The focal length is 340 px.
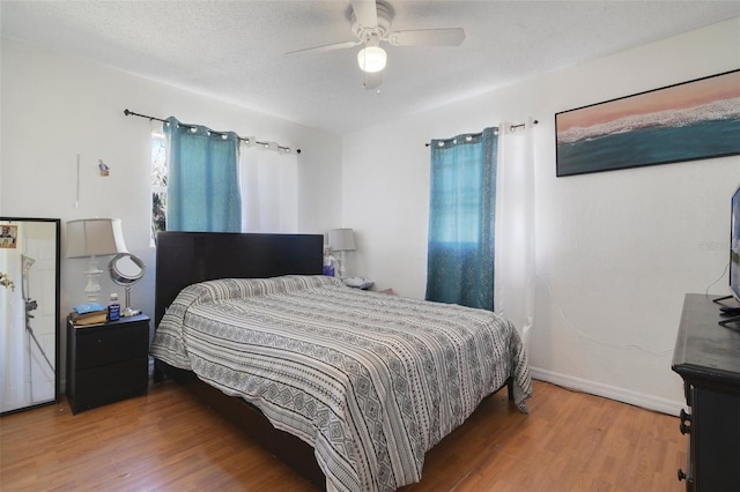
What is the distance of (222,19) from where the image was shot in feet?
7.13

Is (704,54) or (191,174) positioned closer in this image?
(704,54)

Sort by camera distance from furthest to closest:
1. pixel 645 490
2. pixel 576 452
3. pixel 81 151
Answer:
pixel 81 151 → pixel 576 452 → pixel 645 490

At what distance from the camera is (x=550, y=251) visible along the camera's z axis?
2949mm

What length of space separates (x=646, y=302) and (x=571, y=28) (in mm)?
2003

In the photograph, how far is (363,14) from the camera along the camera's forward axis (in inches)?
69.9

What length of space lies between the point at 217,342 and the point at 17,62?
8.14ft

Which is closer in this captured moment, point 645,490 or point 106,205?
point 645,490

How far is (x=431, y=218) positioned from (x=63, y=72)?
335 centimetres

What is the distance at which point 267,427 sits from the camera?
71.4 inches

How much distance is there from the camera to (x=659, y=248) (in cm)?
244

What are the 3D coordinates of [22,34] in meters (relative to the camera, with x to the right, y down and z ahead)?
(-2.42, -1.48, 2.37)

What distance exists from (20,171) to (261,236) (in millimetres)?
1813

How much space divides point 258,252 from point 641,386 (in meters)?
3.42

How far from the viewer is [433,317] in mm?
2260

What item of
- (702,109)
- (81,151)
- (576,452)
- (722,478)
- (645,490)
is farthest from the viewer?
(81,151)

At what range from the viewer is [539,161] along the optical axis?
3.03 metres

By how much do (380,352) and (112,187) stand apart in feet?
8.90

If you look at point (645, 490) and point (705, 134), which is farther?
point (705, 134)

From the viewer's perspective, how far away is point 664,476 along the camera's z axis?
67.7 inches

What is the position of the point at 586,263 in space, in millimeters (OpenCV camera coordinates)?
(1756, 145, 2756)

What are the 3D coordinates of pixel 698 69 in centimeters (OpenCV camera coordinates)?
(224, -120, 231)

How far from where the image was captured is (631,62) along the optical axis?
2553mm
